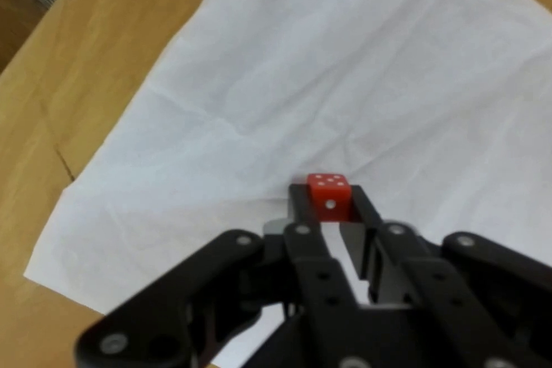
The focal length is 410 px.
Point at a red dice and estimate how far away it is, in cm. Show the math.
Location: (329, 197)
Edge pixels: (311, 197), (351, 197)
Size in pixels = 351 - 311 = 40 px
True size ~ 1.5 cm
Depth = focal length * true size / size in pixels = 410 * 1.5 / 40 = 15.4 cm
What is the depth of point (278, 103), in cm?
16.7
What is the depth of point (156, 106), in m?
0.168
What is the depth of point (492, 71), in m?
0.166
